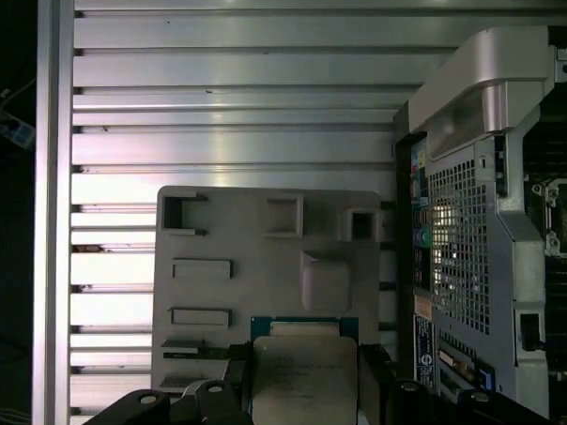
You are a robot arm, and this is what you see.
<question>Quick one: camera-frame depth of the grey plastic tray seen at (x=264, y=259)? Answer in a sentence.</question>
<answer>The distance between the lens and the grey plastic tray seen at (x=264, y=259) is 35.8 cm.</answer>
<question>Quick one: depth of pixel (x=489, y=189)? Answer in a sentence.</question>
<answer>The distance between the lens and pixel (x=489, y=189) is 22.0 cm.</answer>
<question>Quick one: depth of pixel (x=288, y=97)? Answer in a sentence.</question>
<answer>The distance between the lens and pixel (x=288, y=97) is 37.2 cm.</answer>
